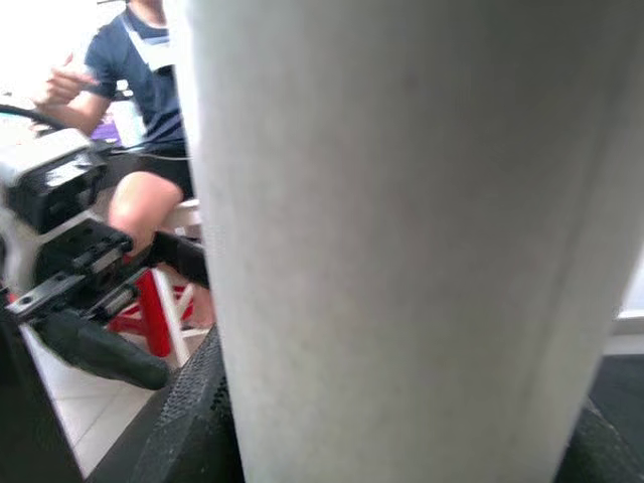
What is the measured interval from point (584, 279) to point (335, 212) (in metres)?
0.03

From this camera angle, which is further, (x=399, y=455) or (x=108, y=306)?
(x=108, y=306)

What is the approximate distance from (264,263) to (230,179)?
1.1 centimetres

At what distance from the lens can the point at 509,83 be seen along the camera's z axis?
41 millimetres

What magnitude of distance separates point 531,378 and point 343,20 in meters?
0.05

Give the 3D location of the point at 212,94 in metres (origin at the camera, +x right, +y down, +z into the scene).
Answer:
(-0.013, -0.017, 0.047)

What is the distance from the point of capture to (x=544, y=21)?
39 millimetres

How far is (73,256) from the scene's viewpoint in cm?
22.3

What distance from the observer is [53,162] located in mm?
222

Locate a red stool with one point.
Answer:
(151, 313)

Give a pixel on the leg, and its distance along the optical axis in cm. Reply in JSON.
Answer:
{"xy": [401, 230], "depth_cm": 4.6}

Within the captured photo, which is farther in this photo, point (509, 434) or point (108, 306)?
point (108, 306)

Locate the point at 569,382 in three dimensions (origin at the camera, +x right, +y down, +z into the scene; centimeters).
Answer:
(3.5, 2.1, 5.9)

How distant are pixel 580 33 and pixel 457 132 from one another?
0.01 meters

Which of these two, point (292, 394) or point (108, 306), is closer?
point (292, 394)

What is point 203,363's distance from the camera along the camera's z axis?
0.07 meters

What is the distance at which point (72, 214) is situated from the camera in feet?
0.75

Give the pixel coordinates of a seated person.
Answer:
[151,91]

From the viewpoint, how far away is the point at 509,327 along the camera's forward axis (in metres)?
0.05

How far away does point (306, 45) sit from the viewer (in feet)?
0.14
